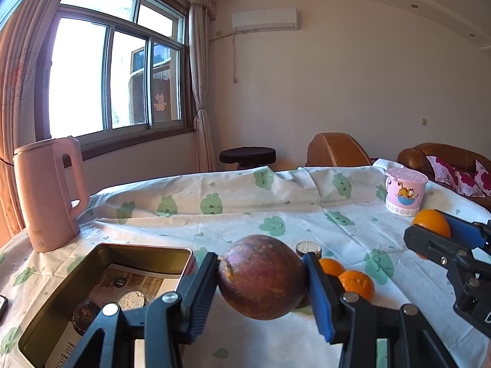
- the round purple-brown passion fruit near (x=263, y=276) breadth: 4.3 cm
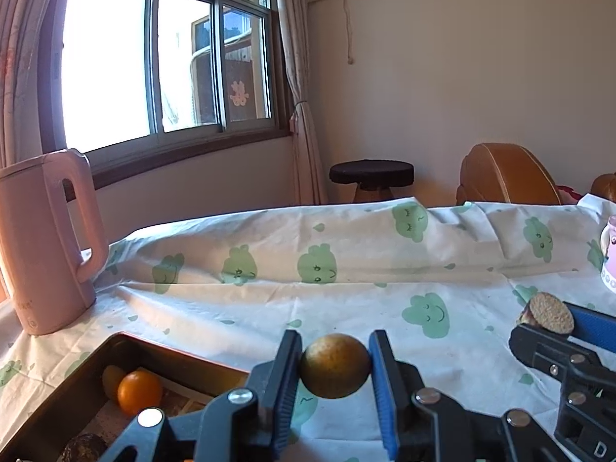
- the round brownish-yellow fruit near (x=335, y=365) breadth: 2.6 cm
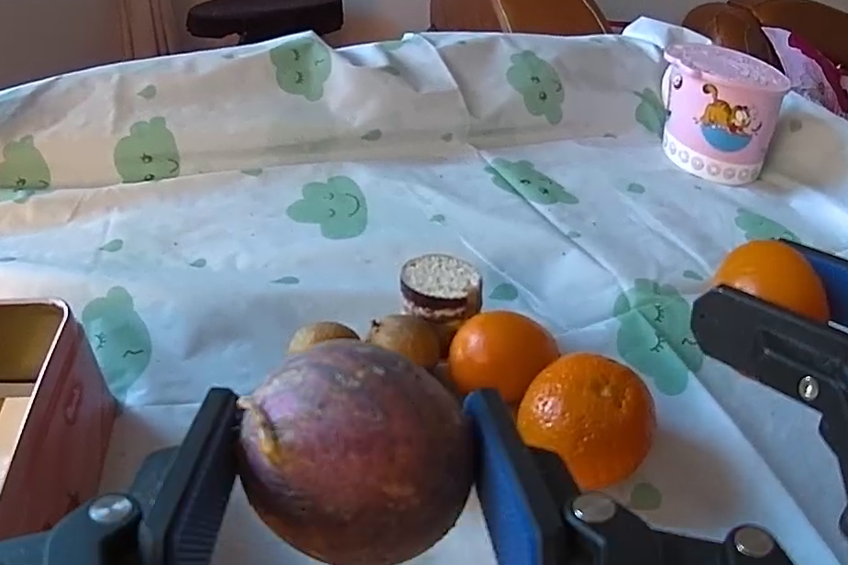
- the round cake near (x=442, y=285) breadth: 3.3 cm
